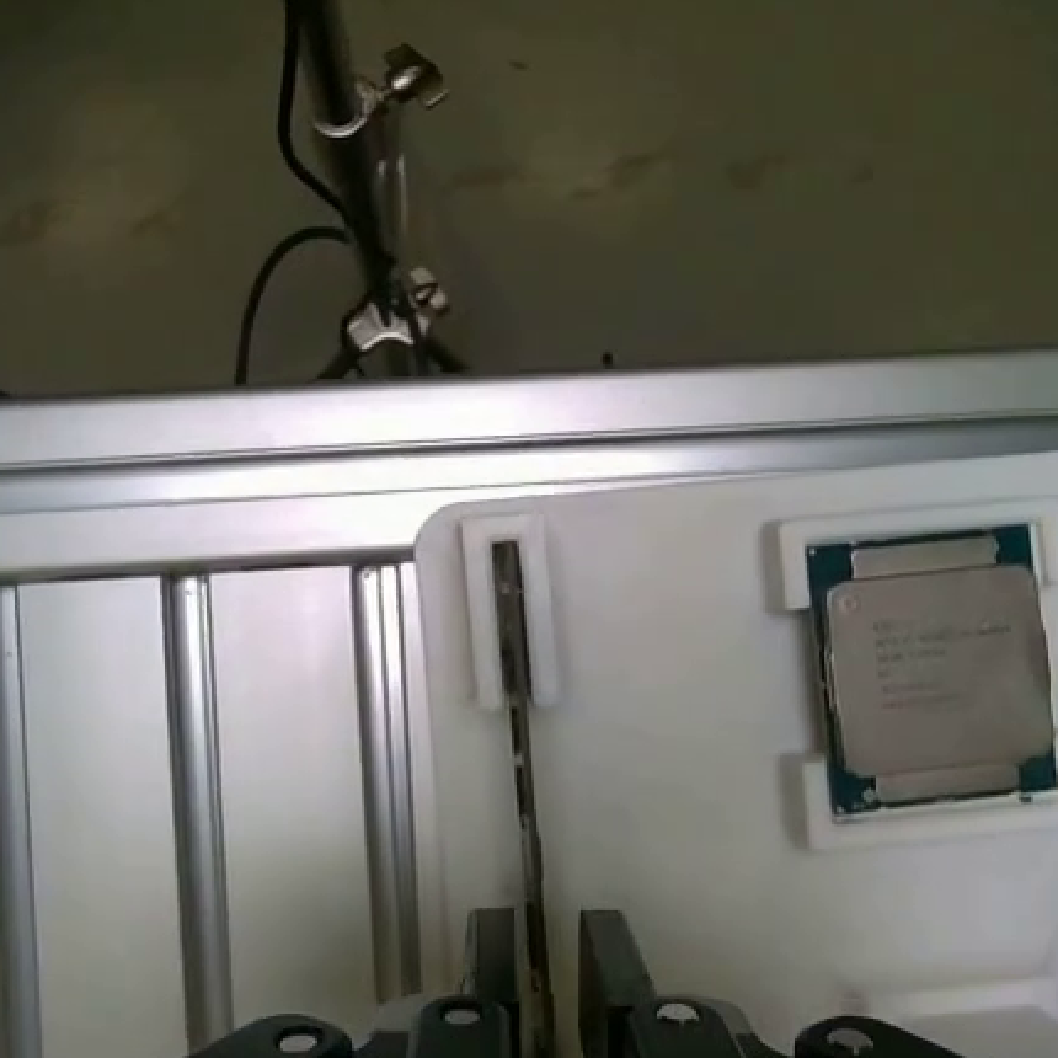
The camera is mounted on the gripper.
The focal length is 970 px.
The span of the square silver processor located at [936, 653] from edge to edge is 4 centimeters.
